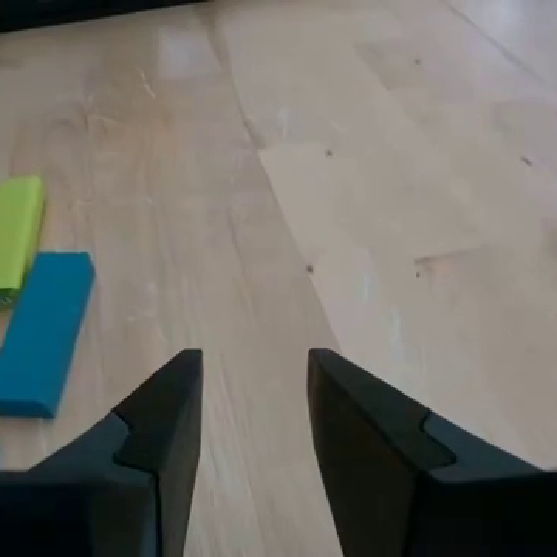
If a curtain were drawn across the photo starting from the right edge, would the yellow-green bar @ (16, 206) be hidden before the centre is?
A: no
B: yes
A
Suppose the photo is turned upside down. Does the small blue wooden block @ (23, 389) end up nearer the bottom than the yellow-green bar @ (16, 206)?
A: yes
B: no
B
